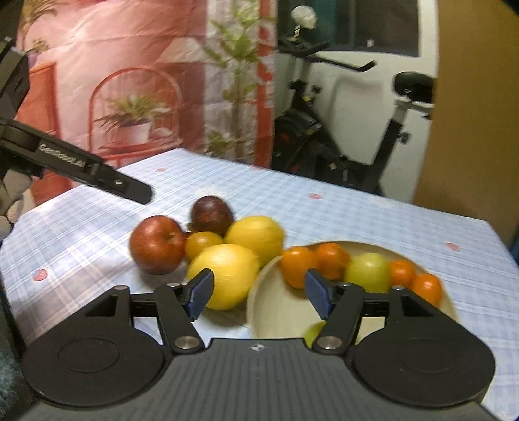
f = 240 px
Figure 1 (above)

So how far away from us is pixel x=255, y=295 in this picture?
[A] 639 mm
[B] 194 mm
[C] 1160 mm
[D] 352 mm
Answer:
B
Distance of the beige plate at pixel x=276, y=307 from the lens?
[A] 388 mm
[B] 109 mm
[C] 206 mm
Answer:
C
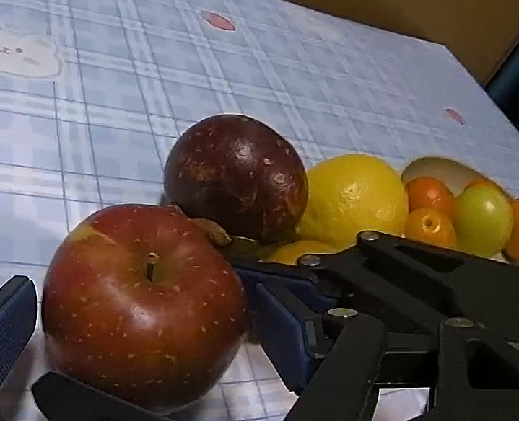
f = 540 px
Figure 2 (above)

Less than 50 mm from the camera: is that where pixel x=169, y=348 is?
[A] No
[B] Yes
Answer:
A
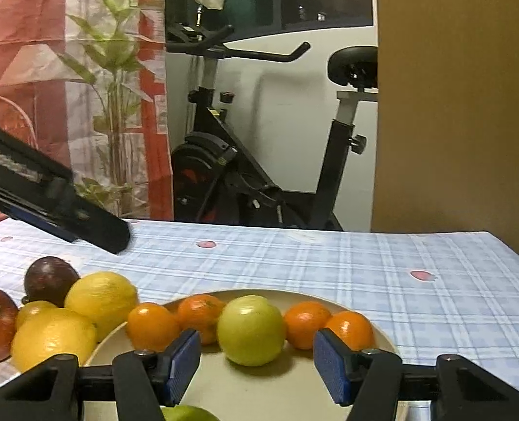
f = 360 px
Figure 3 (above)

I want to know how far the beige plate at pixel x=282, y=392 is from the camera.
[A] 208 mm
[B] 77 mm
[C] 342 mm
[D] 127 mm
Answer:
A
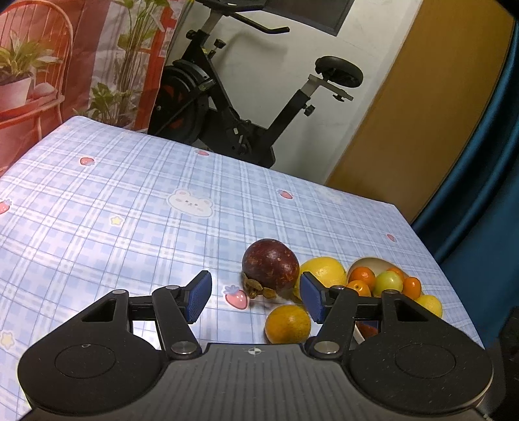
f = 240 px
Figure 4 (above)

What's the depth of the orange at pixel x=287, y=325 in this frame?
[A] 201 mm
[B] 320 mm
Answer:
A
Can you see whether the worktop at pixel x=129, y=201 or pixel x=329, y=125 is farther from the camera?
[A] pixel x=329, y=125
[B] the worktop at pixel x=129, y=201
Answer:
A
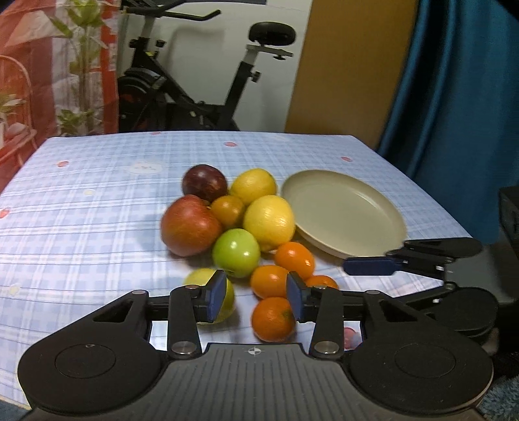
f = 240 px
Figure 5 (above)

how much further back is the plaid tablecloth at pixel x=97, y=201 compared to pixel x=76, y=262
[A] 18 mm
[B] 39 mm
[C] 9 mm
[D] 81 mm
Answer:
D
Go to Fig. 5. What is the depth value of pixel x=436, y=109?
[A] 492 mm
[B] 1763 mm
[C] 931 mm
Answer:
A
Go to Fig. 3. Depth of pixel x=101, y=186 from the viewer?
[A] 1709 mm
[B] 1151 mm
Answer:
B
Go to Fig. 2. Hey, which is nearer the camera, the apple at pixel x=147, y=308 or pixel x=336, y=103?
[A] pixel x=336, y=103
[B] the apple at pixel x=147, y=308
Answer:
B
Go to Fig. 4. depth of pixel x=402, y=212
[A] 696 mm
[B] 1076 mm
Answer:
A
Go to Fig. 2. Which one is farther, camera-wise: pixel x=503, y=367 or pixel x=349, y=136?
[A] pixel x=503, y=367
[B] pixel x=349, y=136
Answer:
B
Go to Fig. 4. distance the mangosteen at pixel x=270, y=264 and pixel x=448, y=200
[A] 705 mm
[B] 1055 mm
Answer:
A
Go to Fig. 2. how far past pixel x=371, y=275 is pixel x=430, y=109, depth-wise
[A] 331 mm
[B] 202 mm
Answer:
A
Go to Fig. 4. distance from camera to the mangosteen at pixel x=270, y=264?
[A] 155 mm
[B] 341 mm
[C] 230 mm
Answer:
C
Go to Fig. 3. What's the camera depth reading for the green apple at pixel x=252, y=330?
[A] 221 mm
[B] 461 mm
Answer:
A
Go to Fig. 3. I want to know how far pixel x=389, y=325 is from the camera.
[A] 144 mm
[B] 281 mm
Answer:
B
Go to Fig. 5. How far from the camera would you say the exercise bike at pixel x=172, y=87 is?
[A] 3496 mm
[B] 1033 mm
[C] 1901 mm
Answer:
B
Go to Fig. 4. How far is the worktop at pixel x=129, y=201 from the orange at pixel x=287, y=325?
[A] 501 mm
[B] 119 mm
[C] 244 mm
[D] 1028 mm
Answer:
C
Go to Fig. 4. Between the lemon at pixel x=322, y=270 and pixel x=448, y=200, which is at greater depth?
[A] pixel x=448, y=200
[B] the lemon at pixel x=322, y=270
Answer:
A
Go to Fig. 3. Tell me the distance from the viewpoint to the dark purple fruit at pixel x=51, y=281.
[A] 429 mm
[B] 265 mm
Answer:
B
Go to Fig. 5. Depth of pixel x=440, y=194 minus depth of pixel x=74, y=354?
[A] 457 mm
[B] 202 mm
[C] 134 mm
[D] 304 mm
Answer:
A
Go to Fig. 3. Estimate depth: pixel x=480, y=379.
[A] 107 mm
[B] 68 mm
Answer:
B
